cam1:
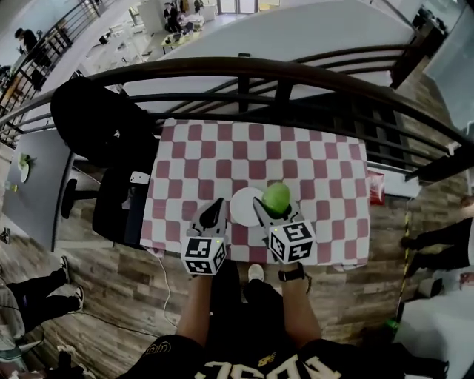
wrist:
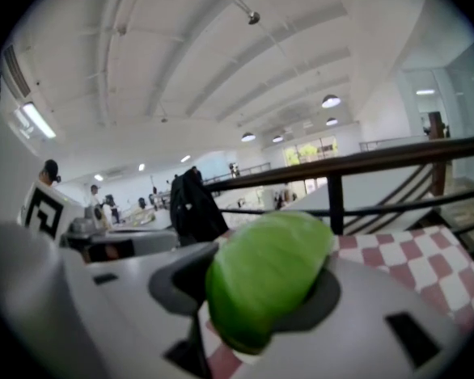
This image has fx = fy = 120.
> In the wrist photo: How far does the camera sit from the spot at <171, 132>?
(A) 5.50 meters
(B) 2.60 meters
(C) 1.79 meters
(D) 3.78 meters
(D)
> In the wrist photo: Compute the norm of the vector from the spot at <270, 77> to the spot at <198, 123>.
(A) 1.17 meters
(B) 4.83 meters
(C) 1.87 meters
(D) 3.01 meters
(D)
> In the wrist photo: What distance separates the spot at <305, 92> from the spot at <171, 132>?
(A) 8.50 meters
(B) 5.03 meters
(B)
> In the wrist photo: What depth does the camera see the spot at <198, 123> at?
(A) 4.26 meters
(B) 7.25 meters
(A)
